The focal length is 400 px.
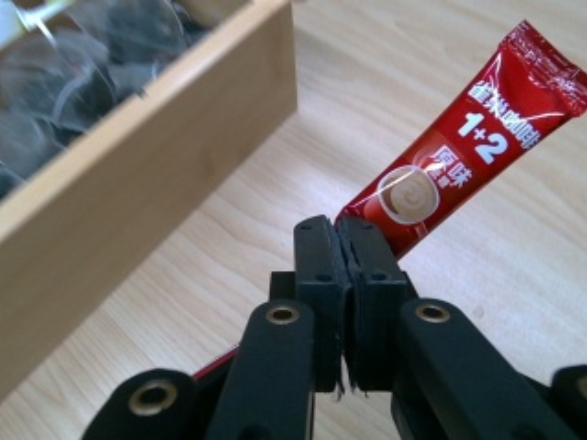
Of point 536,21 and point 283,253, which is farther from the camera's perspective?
point 536,21

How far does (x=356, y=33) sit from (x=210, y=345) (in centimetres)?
22.0

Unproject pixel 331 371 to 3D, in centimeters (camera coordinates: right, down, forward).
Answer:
(0.7, 3.0, 7.9)

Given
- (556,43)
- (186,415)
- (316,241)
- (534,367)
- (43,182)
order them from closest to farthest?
(186,415)
(316,241)
(43,182)
(534,367)
(556,43)

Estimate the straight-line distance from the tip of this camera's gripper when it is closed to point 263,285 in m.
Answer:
0.093

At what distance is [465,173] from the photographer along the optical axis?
0.307ft

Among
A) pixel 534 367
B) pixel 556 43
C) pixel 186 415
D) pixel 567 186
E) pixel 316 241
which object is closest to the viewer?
pixel 186 415

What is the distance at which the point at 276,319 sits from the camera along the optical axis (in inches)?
2.78

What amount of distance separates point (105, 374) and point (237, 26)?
167 millimetres

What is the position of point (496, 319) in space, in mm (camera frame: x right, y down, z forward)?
(95, 47, 184)

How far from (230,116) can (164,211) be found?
0.186 ft

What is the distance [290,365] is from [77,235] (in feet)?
0.440

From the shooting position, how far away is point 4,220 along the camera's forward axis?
13.5 cm

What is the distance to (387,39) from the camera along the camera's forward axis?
10.54 inches

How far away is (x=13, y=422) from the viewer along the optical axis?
6.94 inches

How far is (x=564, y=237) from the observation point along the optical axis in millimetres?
200

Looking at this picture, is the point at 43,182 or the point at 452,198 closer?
the point at 452,198

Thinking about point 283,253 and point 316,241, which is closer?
point 316,241

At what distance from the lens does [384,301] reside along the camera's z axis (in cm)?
7.7

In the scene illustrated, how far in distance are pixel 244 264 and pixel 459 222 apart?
0.372 ft

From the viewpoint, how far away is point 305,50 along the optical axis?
0.267 meters

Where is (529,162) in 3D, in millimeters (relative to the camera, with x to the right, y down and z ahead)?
(132, -32, 220)

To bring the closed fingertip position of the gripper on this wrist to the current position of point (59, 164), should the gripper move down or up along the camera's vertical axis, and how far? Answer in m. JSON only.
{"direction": "up", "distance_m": 0.027}

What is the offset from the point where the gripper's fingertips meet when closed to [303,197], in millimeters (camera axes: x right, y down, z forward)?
(-5, -19, 106)

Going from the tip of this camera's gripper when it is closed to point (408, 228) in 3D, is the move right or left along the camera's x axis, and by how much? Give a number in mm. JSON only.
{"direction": "right", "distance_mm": 21}

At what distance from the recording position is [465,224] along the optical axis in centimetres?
20.6

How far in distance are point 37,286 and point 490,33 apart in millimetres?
300
